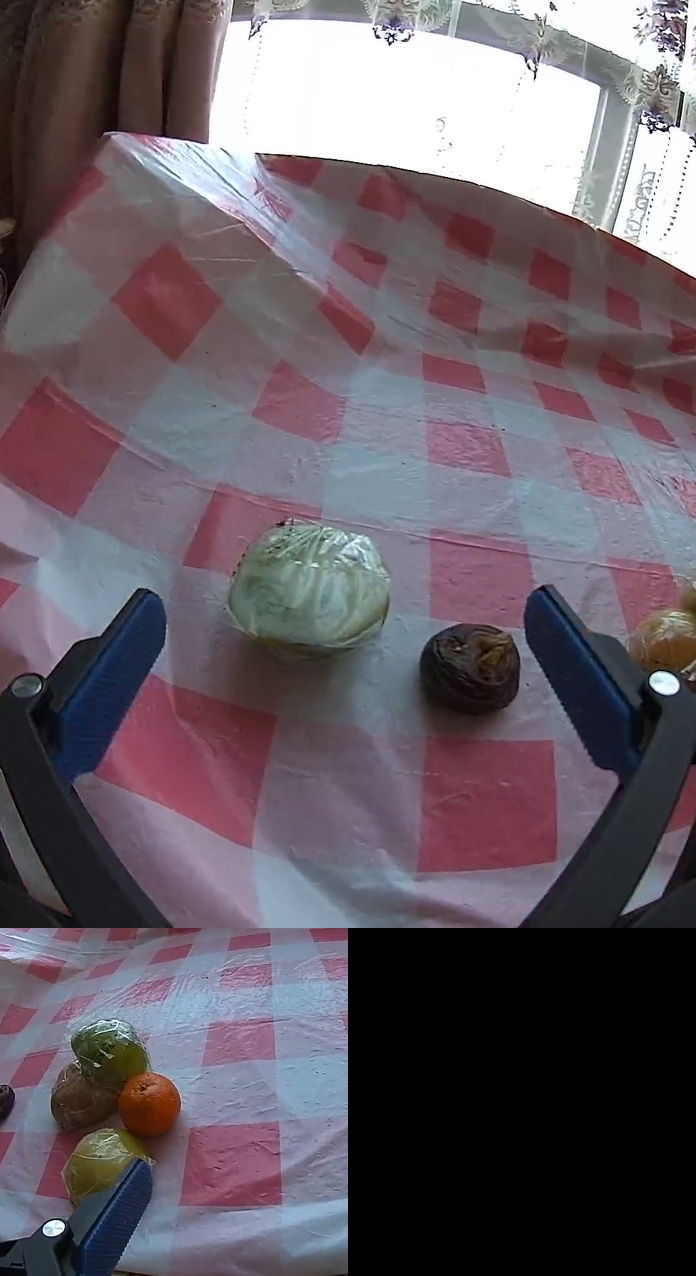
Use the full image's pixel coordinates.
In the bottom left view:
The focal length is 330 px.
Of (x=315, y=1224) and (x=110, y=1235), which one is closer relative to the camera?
(x=110, y=1235)

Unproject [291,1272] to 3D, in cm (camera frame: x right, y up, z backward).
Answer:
(5.0, -8.3, -13.3)

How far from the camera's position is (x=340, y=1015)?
23.5 cm

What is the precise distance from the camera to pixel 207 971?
0.359m

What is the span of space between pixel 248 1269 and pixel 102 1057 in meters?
0.154

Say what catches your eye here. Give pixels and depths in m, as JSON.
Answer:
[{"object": "green wrapped fruit", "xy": [108, 1055], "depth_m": 0.212}, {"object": "yellow-green wrapped fruit", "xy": [99, 1166], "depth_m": 0.178}, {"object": "brownish wrapped fruit", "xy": [83, 1103], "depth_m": 0.232}]

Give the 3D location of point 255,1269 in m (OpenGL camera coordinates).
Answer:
(0.034, -0.081, -0.139)

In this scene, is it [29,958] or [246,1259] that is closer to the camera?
[246,1259]

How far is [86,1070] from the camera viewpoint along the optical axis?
21.6 centimetres

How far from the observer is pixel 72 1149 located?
234 mm

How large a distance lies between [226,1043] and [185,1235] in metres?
0.154

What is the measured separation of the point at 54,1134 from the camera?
0.251 metres

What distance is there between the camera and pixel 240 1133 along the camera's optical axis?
19.4cm

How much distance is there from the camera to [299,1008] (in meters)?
0.258

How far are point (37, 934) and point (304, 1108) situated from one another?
0.568 meters

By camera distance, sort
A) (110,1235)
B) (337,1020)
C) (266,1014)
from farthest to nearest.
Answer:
(266,1014) → (337,1020) → (110,1235)

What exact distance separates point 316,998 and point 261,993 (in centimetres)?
5.4

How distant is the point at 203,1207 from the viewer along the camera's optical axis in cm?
16.9
